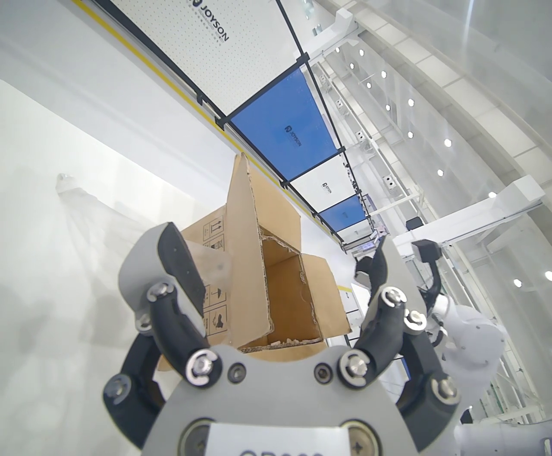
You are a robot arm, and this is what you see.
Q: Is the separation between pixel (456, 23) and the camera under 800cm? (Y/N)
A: Y.
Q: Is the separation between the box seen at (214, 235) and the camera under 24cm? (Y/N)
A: N.
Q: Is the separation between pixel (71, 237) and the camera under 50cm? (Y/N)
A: Y.
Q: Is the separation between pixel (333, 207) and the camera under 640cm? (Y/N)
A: Y.
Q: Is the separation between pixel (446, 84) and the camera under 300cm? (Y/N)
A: N.
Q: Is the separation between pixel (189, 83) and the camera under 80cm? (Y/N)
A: N.
